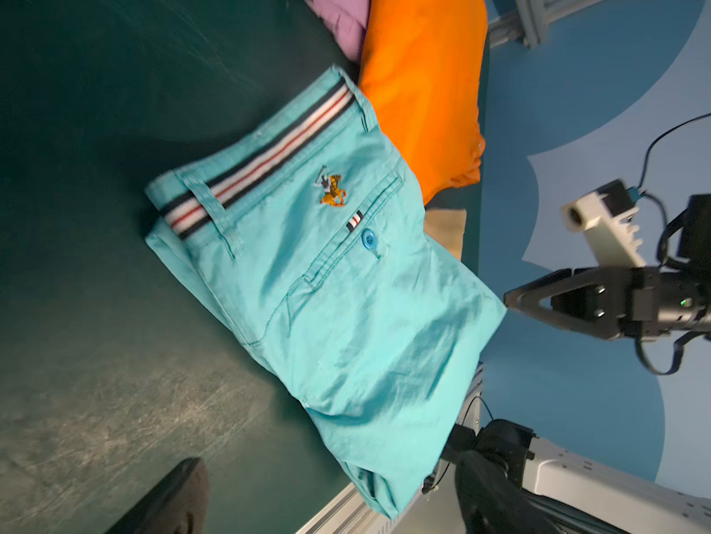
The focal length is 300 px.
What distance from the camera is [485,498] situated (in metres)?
0.075

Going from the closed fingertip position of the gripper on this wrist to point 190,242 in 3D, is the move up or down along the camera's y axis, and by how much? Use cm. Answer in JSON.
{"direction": "up", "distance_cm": 6.7}

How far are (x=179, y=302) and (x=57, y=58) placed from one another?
13.1cm

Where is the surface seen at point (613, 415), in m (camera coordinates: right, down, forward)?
(0.526, 0.285, 0.641)

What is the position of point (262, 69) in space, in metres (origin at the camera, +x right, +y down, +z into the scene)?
(-0.073, -0.143, 0.232)

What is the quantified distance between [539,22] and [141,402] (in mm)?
861

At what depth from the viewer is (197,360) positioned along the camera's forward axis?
0.654 ft

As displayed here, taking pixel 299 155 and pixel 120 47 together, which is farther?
pixel 299 155

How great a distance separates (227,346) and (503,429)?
1.453 ft

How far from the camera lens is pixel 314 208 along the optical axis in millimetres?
224

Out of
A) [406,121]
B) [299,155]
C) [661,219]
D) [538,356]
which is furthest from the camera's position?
[538,356]

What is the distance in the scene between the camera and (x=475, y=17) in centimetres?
40.1

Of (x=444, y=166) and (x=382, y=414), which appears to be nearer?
(x=382, y=414)

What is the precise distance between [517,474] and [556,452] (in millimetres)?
62

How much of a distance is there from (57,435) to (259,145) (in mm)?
193

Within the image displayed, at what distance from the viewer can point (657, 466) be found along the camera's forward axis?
606 mm

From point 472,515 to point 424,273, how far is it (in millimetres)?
249

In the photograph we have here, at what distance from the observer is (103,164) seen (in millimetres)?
154

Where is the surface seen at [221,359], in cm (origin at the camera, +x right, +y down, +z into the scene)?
(-10.1, 6.5, 21.4)

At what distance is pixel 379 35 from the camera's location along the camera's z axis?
28.8 cm

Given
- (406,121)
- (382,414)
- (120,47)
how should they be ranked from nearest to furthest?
(120,47) < (382,414) < (406,121)

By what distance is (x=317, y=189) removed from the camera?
0.229m

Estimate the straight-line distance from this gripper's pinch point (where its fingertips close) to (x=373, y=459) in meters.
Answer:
0.215

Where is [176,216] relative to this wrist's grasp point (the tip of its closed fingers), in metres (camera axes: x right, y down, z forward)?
(-0.094, -0.080, 0.068)

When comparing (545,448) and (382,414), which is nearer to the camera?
(382,414)

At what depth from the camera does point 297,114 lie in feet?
0.727

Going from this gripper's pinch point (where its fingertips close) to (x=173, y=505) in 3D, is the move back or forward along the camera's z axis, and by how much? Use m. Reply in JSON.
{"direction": "back", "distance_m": 0.025}
